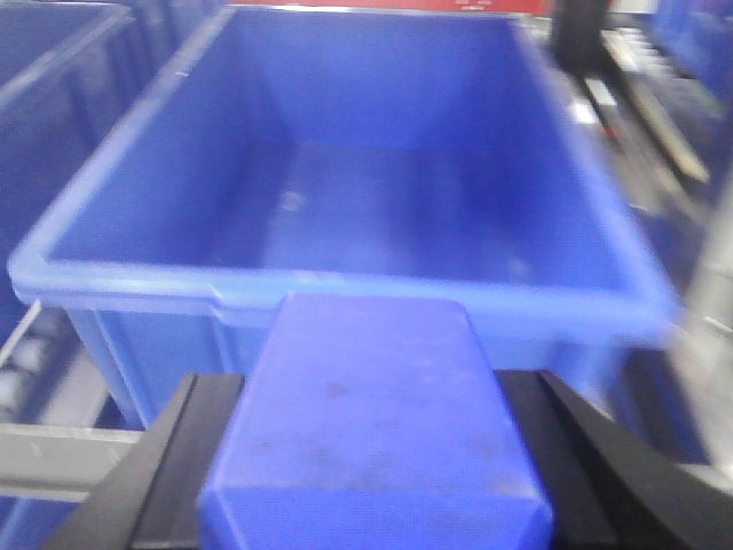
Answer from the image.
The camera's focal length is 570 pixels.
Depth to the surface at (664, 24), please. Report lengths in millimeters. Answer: 1076 mm or so.
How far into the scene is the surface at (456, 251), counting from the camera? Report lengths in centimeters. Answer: 57.1 cm, roughly.
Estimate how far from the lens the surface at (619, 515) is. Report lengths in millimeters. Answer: Close to 73 mm.
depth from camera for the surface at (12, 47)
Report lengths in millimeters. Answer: 664 mm from the camera.
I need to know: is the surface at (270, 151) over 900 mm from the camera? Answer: Nope
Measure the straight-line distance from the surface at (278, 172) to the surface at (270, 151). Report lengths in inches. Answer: That's roughly 1.9 in.
